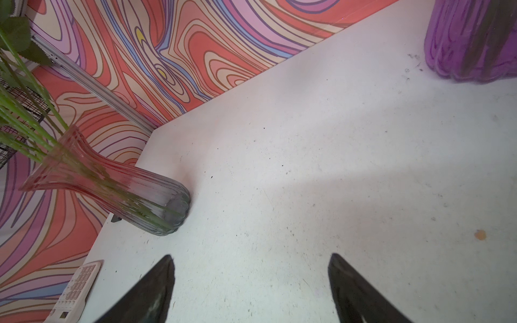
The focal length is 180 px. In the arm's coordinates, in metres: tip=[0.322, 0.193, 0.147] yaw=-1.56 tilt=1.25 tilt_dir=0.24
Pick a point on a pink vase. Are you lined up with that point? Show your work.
Pink vase: pixel (142, 196)
Where the gripper would land if it went straight down: (321, 292)
Offset right in the picture: about -0.237 m
Offset up in the picture: about 0.134 m
Picture right, in the arm's axes = (cos(yaw), sin(yaw)) = (cos(-1.56), sin(-1.56)) = (0.011, -1.000)
Picture up, in the arm's axes = (-sin(yaw), cos(yaw)) = (1.000, 0.011)
Move = offset right * picture right + offset up * picture up = -0.237 * (0.011, -1.000) + 0.134 * (1.000, 0.011) = (0.131, 0.238) m
Target = tip + move = (0.322, 0.193) + (0.131, 0.238) = (0.453, 0.431) m
Distance to move = sqrt(0.131^2 + 0.238^2) = 0.272 m
Lined up (within 0.02 m)? 0.272 >= 0.02, so no
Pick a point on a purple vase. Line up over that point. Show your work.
Purple vase: pixel (455, 52)
Where the gripper would land if it went straight down: (321, 292)
Offset right in the picture: about 0.197 m
Offset up in the picture: about 0.178 m
Picture right, in the arm's axes = (cos(yaw), sin(yaw)) = (cos(-1.56), sin(-1.56)) = (0.011, -1.000)
Picture up, in the arm's axes = (-sin(yaw), cos(yaw)) = (1.000, 0.011)
Move = offset right * picture right + offset up * picture up = 0.197 * (0.011, -1.000) + 0.178 * (1.000, 0.011) = (0.180, -0.195) m
Target = tip + move = (0.322, 0.193) + (0.180, -0.195) = (0.502, -0.002) m
Distance to move = sqrt(0.180^2 + (-0.195)^2) = 0.265 m
Lined up before the move (within 0.02 m)? 0.265 >= 0.02, so no
